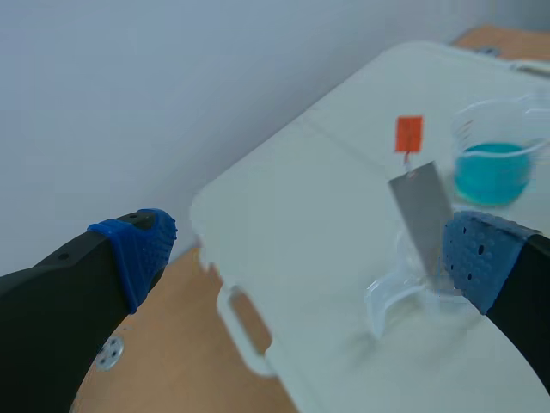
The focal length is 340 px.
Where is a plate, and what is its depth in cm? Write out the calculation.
Pixel: (423, 211)
Endpoints: (407, 229), (452, 210)
Size in the image = sqrt((452 - 407)^2 + (229 - 210)^2) = 49 px
Real size ≈ 4.6 cm
Distance from the camera = focal length * real size / size in the image = 340 * 4.6 / 49 = 31.9 cm
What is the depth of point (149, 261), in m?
0.102
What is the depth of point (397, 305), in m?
0.367
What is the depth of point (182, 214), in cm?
78.6
